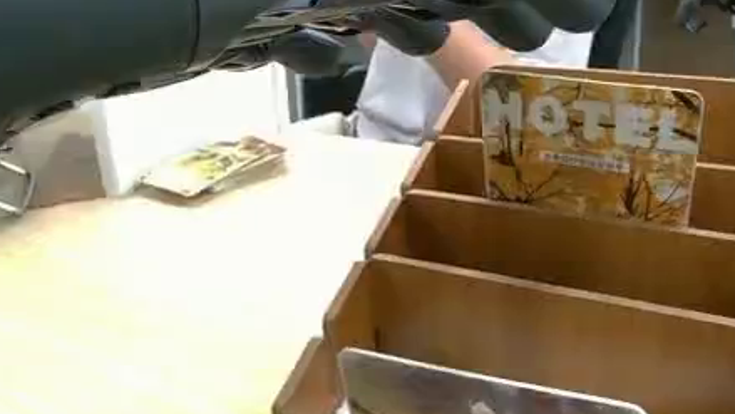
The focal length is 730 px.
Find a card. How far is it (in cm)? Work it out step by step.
Pixel: (590, 141)
Opposite edges: (483, 134), (696, 159)
Apparent size = √((696 - 483)² + (159 - 134)²) = 214 px
True size ≈ 5.2 cm
Depth = focal length × true size / apparent size = 730 × 5.2 / 214 = 17.7 cm
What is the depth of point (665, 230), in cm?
17.9
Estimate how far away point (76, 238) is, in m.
0.467
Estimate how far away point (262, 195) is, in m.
0.543
